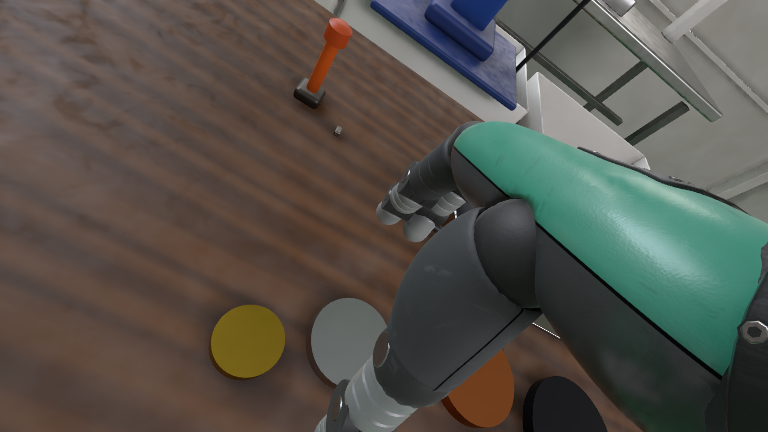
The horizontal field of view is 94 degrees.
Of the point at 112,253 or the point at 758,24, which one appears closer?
the point at 112,253

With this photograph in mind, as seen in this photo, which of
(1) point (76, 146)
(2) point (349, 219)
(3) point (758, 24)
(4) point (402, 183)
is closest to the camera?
(4) point (402, 183)

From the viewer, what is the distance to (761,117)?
309.0cm

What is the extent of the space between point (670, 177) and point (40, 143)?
407 mm

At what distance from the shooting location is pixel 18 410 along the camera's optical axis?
0.216 metres

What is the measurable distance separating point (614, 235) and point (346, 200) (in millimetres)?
366

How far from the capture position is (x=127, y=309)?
0.268 metres

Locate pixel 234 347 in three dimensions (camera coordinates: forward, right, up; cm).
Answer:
(27.8, -11.5, -10.1)

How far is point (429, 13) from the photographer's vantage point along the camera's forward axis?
38.16 inches

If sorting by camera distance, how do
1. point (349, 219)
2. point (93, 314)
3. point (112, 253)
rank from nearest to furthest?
point (93, 314) → point (112, 253) → point (349, 219)

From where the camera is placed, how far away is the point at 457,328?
0.100 metres

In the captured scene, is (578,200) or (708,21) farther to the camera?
(708,21)

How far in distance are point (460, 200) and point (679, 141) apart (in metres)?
4.247

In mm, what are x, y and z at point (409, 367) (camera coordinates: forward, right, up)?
(113, 8, -48)

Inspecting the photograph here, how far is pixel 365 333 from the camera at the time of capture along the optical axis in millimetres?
338

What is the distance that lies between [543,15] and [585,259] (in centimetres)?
349.5

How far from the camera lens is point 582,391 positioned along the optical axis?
1.459 feet

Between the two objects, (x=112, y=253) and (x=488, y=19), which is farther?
(x=488, y=19)

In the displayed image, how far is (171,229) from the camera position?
31.1cm

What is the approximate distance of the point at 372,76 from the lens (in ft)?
1.910

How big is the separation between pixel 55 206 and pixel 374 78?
1.448 feet

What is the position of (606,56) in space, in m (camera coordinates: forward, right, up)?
(3.021, 1.860, 1.334)

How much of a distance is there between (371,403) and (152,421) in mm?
203
